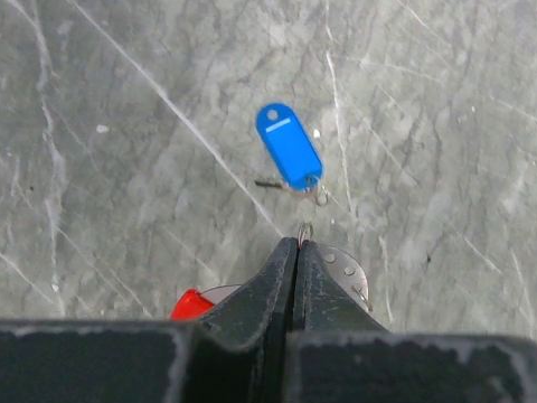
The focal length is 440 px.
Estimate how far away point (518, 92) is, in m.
0.264
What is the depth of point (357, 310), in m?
0.089
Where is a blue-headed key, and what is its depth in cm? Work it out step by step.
Position in the image: (281, 131)
Opposite edges: (267, 106), (311, 187)
Size in pixels = sqrt((311 - 267)^2 + (187 - 106)^2) = 92 px
Physical size ≈ 4.9 cm
Distance = focal length * physical size / size in pixels = 440 * 4.9 / 92 = 23.4 cm
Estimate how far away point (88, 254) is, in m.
0.209
